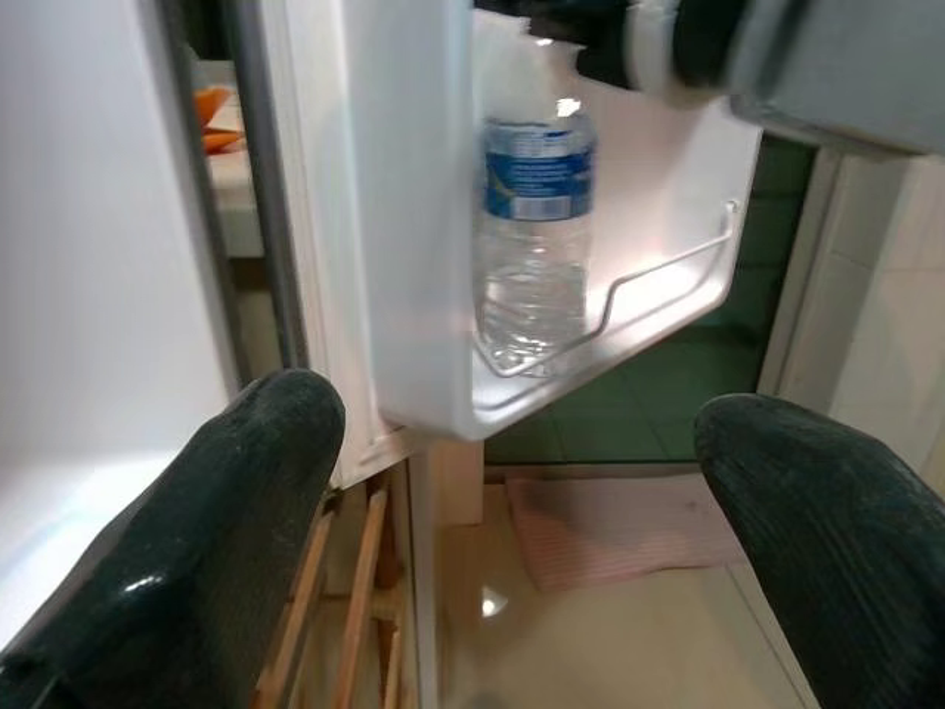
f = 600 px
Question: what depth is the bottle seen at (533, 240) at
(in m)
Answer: 0.325m

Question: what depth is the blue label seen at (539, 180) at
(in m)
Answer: 0.305m

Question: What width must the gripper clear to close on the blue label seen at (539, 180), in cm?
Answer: 5.4cm

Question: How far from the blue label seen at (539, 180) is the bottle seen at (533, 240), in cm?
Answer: 3.3cm

